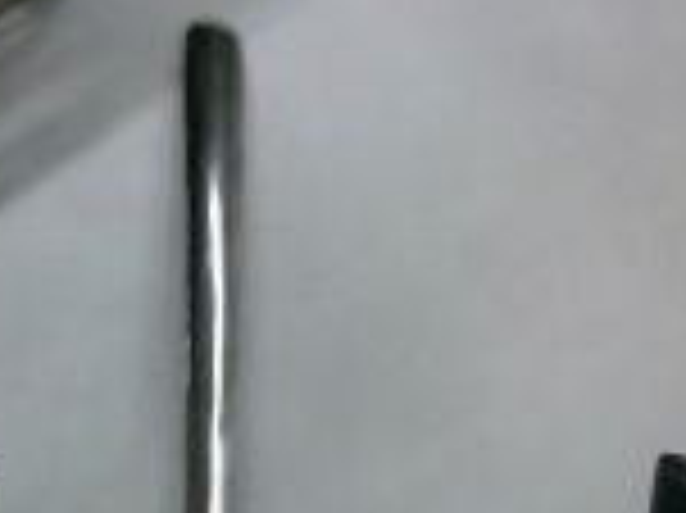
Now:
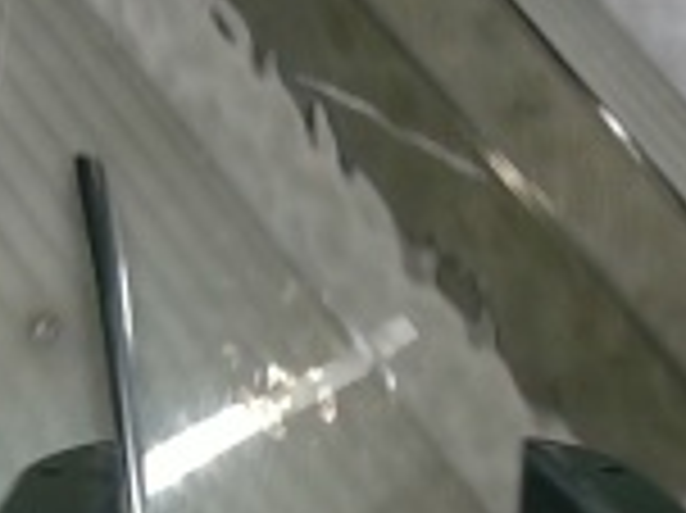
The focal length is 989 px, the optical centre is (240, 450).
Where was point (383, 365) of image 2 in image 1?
out of view
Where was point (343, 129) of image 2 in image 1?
out of view
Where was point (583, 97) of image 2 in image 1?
out of view
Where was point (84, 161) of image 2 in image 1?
out of view
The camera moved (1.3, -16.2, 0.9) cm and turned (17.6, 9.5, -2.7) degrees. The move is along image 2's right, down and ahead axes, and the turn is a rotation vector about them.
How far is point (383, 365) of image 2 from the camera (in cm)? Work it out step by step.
In image 1: out of view, so can't triangulate
Depth ≈ 27.1 cm
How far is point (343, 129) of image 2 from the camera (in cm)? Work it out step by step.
In image 1: out of view, so can't triangulate
Depth ≈ 30.5 cm
